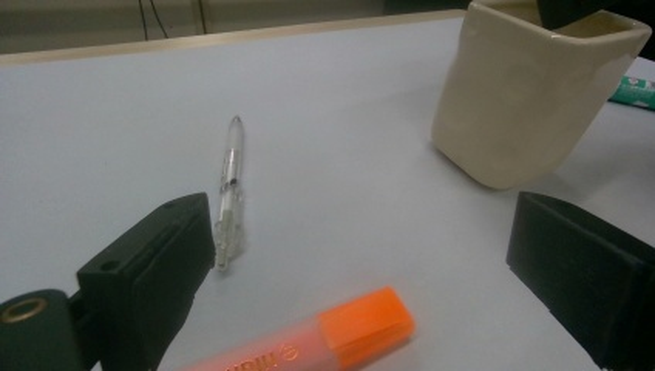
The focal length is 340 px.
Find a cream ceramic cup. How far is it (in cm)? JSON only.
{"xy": [524, 93], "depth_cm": 18.7}
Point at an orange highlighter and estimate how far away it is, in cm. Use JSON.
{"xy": [348, 331], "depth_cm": 14.5}
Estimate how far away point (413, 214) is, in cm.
21.9
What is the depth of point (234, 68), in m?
0.36
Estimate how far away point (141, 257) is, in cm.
6.2
